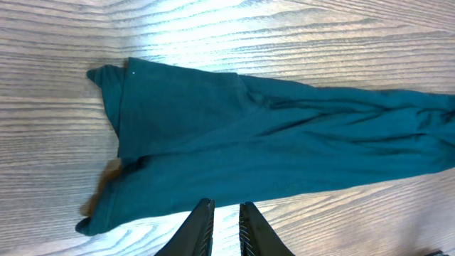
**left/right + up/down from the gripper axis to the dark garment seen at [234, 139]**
right by 0.9 cm, down by 6.5 cm

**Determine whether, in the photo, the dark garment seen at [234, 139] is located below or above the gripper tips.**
above

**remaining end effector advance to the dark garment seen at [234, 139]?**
18.1 cm

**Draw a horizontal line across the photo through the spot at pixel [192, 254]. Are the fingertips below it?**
no

